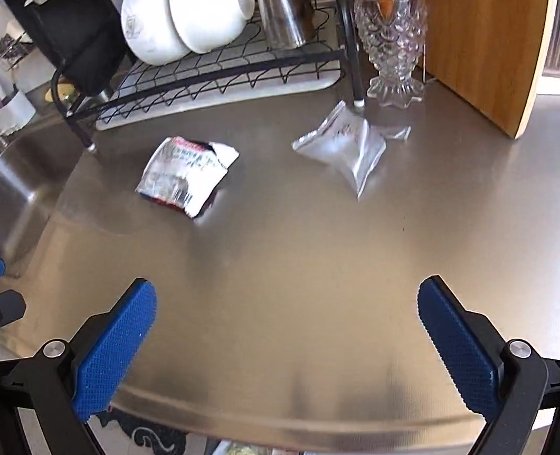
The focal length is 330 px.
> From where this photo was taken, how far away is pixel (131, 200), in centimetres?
around 35.7 centimetres
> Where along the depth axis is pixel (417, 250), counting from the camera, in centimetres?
around 24.3 centimetres
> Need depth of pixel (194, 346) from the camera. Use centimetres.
around 24.6 centimetres
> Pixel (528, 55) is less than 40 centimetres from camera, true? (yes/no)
yes
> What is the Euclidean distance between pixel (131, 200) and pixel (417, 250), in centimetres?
around 31.1 centimetres
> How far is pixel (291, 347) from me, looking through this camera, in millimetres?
around 229 millimetres
